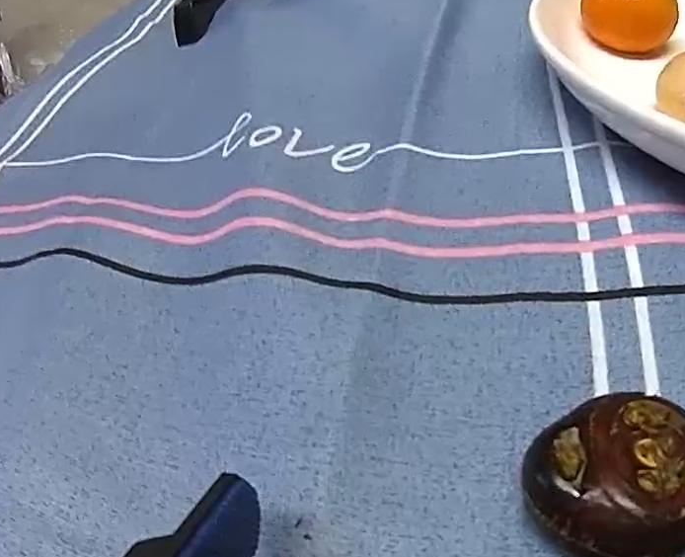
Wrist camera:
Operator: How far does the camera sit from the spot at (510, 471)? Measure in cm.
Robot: I'd estimate 12.9 cm.
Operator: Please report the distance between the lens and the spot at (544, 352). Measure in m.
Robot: Around 0.151 m.
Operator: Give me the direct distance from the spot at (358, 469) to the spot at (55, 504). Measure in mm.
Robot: Roughly 90 mm in a straight line.
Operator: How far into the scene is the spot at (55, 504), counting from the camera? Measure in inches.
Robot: It's 5.9 in away.
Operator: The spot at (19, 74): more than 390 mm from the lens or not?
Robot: Yep.
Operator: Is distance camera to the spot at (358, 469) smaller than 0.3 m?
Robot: Yep.
